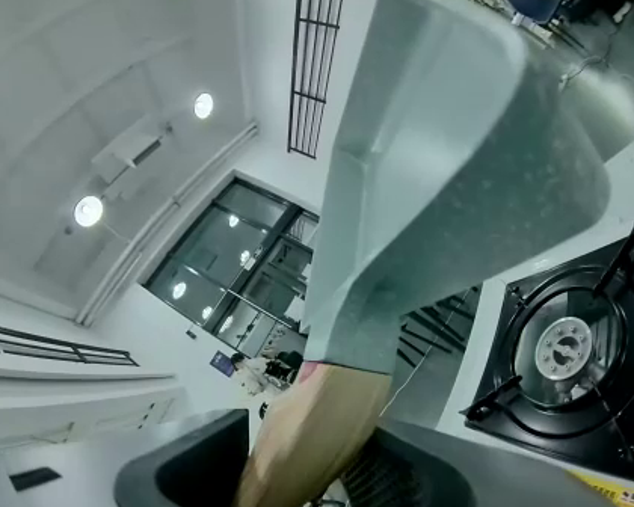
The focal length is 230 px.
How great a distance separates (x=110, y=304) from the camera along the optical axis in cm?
368.0

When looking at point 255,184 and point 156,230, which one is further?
point 255,184

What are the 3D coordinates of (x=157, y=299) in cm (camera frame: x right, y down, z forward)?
(-317.9, 81.0, 389.6)

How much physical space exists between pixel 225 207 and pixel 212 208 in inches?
13.69

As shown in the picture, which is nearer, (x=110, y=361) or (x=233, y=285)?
(x=110, y=361)

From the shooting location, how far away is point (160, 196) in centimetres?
483.1

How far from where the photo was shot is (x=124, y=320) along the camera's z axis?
3.59m

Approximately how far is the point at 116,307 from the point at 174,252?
1757 millimetres

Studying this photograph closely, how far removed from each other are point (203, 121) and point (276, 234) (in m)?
3.51

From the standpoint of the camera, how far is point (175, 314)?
150.29 inches

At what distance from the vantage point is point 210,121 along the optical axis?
5.33m

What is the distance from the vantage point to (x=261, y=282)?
182.57 inches

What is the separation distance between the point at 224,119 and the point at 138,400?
21.188ft

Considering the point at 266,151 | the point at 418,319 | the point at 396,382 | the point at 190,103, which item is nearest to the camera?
the point at 418,319

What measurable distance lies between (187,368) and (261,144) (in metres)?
5.79

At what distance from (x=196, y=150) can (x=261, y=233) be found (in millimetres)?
2938

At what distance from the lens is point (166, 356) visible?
11.245 ft

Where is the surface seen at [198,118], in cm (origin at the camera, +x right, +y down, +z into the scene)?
(-278.7, -344.5, 502.3)

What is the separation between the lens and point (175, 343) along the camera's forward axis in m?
3.57

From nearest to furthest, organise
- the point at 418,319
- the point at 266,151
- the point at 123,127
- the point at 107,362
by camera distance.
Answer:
the point at 418,319 → the point at 107,362 → the point at 123,127 → the point at 266,151

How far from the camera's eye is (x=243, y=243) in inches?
199.75

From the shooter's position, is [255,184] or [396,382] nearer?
[396,382]

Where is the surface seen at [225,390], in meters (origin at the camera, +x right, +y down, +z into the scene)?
(-1.589, 2.339, 3.318)
